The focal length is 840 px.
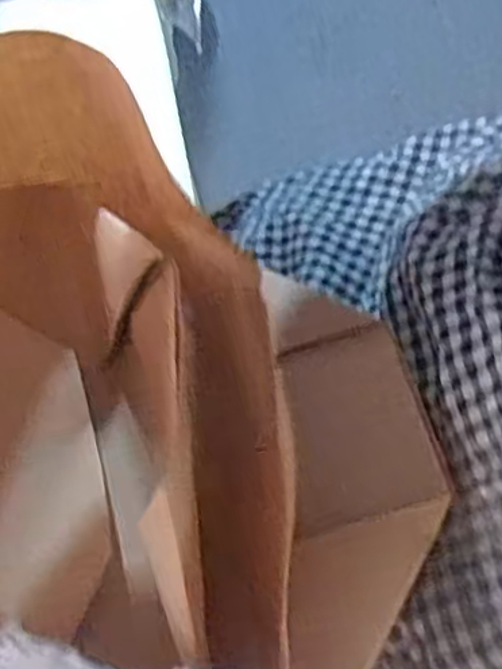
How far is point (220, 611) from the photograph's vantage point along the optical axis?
0.298 meters

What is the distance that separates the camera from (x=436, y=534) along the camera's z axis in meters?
0.312

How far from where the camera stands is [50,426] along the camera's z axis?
12.53 inches

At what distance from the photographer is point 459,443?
0.318 meters

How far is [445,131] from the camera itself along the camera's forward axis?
495 millimetres

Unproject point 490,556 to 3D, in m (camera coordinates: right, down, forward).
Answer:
(0.081, 0.077, 0.304)

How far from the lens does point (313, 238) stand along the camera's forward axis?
1.534ft

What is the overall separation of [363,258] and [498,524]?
19.6 centimetres

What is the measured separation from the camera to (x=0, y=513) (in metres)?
0.310

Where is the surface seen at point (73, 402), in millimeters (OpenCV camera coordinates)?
(-70, 27, 321)

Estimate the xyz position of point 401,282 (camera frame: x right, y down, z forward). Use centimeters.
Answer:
(6.1, -2.2, 36.9)

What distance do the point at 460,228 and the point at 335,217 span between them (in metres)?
0.132

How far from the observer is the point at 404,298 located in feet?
1.201

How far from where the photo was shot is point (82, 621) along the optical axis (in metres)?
0.292
